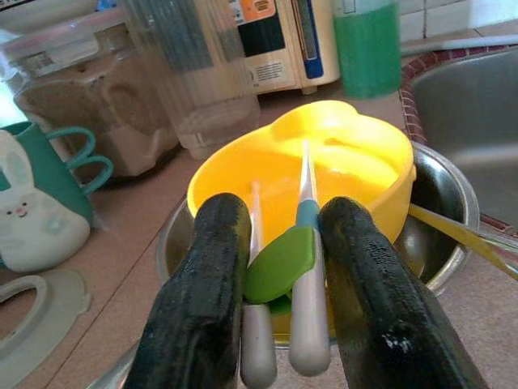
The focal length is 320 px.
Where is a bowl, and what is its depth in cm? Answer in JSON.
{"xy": [360, 153], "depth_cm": 18.8}
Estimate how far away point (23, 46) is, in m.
0.263
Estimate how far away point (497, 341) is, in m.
0.124
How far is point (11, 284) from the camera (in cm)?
22.5
